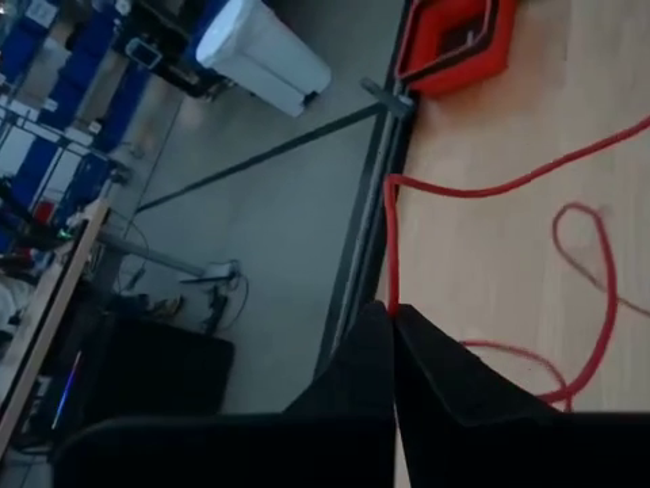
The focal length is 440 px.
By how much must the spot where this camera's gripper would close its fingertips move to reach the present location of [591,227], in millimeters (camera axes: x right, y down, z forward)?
(169, -32, 186)

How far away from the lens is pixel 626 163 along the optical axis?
0.291 metres

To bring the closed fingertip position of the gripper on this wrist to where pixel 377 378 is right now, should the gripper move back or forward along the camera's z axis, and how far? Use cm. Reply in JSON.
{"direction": "back", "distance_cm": 4.1}

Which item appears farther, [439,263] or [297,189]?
[297,189]

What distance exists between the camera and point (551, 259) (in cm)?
30.8

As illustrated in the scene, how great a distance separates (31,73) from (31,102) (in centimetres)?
27.0

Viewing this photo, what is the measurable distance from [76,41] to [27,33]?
39.2cm

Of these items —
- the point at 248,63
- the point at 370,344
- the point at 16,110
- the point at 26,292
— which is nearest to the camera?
the point at 370,344

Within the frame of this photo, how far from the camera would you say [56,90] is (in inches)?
181.74

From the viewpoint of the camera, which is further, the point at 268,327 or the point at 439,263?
the point at 268,327

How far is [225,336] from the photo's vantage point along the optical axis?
7.397 feet

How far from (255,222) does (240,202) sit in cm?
33.0

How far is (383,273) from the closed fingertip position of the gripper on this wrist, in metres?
0.334

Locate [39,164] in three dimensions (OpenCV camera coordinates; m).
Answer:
(-2.887, -0.804, 4.671)

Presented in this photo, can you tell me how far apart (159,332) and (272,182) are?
41.00 inches

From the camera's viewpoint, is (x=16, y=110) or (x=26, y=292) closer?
(x=26, y=292)

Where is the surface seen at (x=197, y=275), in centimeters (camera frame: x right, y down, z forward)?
(-75.8, 19.1, 268.4)

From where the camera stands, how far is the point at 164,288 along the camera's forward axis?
122.40 inches

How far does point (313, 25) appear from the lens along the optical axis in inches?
116.36

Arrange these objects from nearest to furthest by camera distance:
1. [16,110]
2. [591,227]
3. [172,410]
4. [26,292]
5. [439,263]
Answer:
[591,227]
[439,263]
[172,410]
[26,292]
[16,110]

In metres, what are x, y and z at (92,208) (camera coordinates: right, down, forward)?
(-1.063, -0.164, 2.097)

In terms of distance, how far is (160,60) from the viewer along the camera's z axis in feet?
11.705

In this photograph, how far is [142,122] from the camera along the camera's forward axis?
5.014 meters

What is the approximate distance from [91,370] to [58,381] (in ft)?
1.356

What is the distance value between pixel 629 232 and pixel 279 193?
7.248ft

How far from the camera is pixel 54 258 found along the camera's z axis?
235.3 centimetres

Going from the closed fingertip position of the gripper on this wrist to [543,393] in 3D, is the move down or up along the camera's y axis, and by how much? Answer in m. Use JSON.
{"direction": "down", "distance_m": 0.079}
